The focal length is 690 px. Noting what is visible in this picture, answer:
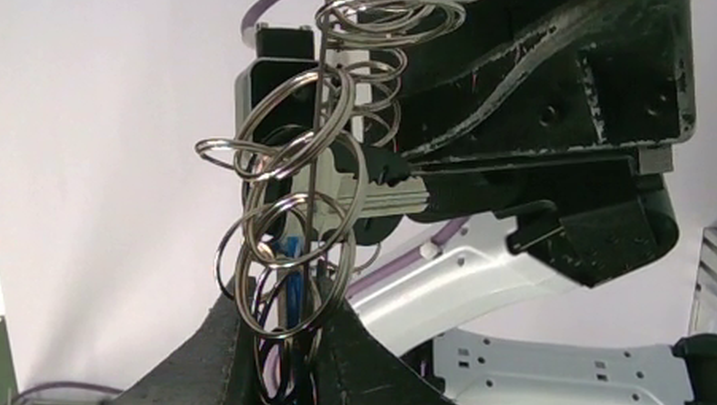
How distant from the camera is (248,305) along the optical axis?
0.11 metres

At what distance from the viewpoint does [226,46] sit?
805 mm

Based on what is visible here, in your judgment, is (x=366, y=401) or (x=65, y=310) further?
(x=65, y=310)

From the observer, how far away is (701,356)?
1.833ft

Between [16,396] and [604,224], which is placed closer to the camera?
[604,224]

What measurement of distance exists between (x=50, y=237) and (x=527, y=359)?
661 mm

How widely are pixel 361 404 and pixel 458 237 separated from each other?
0.32 m

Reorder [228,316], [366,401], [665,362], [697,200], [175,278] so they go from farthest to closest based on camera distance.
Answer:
[175,278], [697,200], [665,362], [228,316], [366,401]

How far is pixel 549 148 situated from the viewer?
227 mm

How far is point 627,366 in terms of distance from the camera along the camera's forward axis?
0.55m

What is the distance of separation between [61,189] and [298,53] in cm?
71.5

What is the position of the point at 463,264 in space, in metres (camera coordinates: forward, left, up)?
(0.392, -0.058, -0.035)

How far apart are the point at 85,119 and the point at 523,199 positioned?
0.67 meters

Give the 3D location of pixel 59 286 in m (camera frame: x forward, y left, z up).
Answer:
(0.922, 0.420, -0.119)

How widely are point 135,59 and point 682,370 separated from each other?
662 mm

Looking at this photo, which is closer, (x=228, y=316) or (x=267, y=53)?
(x=228, y=316)

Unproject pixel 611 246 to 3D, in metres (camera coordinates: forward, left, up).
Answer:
(0.340, -0.120, -0.021)

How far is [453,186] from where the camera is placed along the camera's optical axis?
1.108ft

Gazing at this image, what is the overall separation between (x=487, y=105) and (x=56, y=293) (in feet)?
2.80

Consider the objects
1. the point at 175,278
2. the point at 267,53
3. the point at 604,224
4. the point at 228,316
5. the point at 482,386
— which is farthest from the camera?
the point at 175,278

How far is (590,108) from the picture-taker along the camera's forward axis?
0.712ft

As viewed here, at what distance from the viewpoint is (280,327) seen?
0.11m

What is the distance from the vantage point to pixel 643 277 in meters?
0.88
